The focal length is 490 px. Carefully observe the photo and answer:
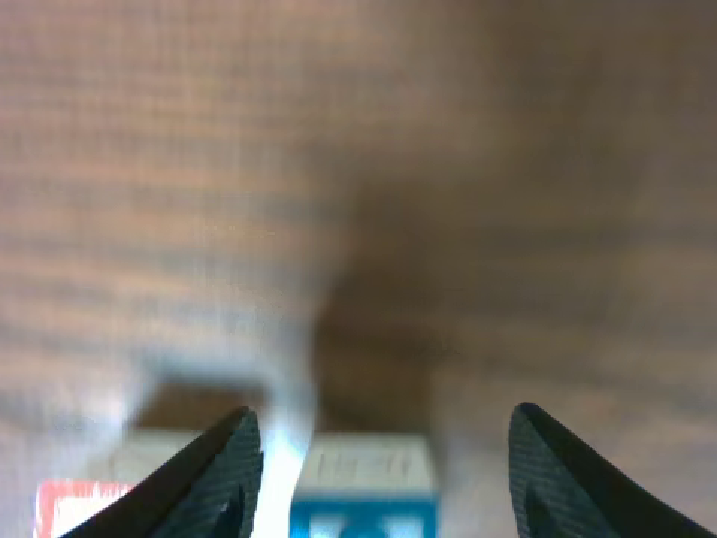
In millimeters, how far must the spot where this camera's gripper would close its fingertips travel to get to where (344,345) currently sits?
34

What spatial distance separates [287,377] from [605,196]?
0.311 ft

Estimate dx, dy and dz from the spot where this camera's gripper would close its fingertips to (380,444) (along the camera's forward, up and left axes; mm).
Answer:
(28, -10, -2)

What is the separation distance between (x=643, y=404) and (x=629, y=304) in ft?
0.09

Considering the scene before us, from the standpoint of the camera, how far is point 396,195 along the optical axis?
0.410 ft

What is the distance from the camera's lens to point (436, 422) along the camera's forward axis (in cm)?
12.4

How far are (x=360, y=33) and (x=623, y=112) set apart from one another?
0.07 metres

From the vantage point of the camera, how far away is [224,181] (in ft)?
0.42

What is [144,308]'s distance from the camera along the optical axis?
12.7 centimetres

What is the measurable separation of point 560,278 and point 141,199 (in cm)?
11.1

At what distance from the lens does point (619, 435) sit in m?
0.12

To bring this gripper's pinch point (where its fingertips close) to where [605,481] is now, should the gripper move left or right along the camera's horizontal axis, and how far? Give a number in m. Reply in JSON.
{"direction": "right", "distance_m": 0.029}

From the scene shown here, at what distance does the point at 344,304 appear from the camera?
0.12m

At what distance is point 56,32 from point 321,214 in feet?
0.28

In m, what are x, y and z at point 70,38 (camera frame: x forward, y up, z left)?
(0.129, 0.060, 0.075)

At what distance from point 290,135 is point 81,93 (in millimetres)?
56

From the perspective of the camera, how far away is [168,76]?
128 mm

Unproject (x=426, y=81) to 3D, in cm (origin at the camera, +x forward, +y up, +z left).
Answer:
(12.5, 4.9, -1.8)

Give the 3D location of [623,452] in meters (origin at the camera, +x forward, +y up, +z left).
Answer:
(0.122, -0.048, -0.069)

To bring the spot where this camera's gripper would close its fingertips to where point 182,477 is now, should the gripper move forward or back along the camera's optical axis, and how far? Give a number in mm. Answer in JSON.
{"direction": "back", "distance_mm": 25}

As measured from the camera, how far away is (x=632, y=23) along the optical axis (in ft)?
0.41

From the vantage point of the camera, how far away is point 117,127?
0.13 meters
